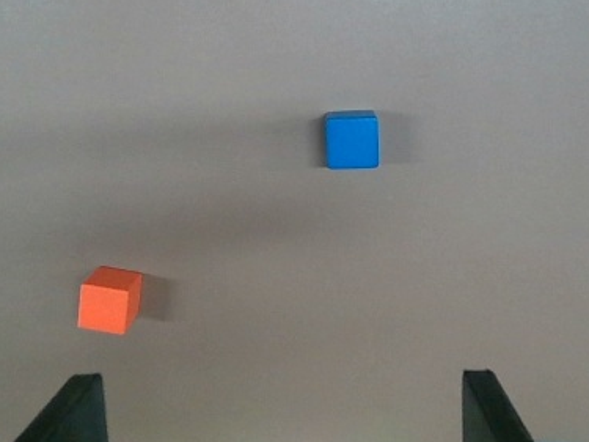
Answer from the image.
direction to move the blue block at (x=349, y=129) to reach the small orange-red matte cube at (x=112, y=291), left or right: left
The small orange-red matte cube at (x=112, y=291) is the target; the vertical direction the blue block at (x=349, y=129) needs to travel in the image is down.
